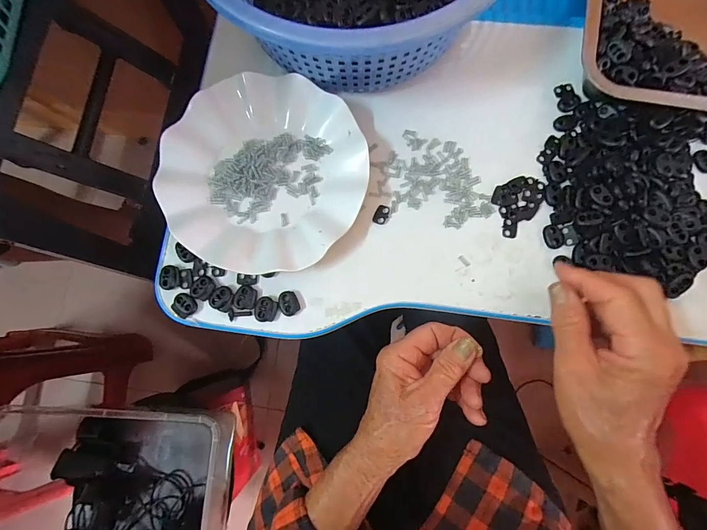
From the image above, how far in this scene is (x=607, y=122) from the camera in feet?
1.079

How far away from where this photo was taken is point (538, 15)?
0.382 meters

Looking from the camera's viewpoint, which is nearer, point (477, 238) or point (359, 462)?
point (359, 462)

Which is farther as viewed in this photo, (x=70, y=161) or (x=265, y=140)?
(x=70, y=161)

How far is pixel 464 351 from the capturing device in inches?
10.83

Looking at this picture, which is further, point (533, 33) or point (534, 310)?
point (533, 33)

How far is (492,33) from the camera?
14.29 inches

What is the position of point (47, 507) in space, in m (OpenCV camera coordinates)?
(-0.844, 0.670, 1.001)

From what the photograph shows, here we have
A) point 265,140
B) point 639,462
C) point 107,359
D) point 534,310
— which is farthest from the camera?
point 107,359

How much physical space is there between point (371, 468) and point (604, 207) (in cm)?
28.3

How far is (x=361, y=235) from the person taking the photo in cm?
32.7

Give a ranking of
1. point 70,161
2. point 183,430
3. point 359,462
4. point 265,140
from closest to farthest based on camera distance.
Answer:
point 359,462 → point 265,140 → point 70,161 → point 183,430

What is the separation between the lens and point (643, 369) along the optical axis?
0.214m

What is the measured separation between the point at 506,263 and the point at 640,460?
0.159 metres

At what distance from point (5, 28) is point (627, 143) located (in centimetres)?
47.8

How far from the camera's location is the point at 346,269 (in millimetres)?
323

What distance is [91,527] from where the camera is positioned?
1.802 ft

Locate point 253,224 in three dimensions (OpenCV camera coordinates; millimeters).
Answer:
(-90, -36, 326)

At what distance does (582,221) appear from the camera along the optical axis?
31.0 cm

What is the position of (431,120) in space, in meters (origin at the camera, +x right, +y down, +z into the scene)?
(0.074, -0.138, 0.346)

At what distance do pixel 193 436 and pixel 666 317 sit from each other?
0.631m

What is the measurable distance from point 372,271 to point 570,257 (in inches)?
6.72
